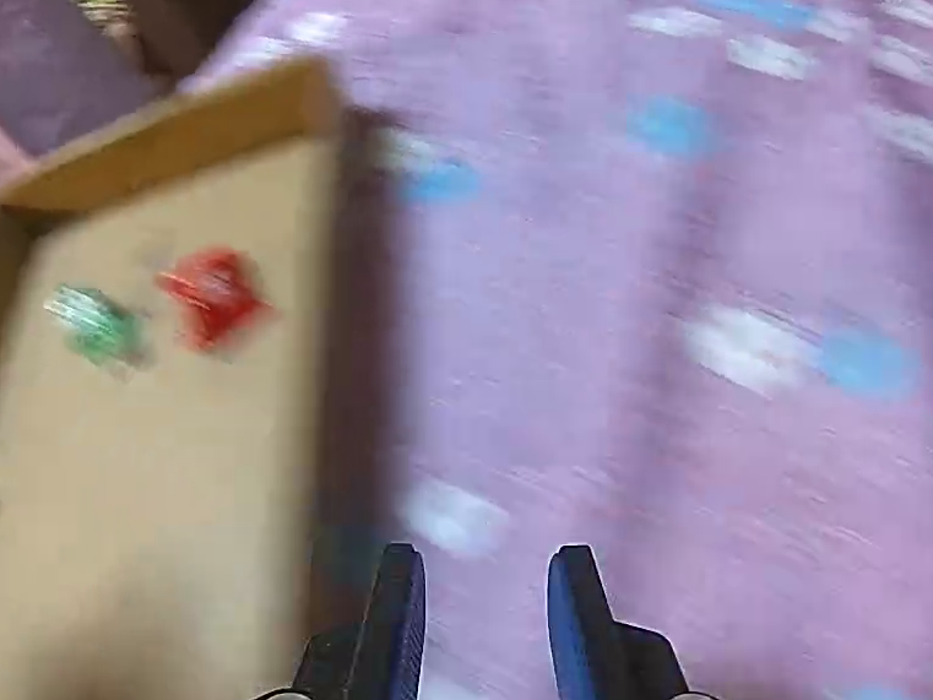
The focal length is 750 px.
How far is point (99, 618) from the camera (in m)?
0.217
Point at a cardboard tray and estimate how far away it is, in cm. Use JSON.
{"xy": [110, 578], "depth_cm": 22.4}
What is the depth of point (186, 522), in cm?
22.5
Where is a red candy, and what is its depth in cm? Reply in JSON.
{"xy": [213, 285], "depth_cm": 25.7}
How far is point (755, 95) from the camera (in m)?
0.233
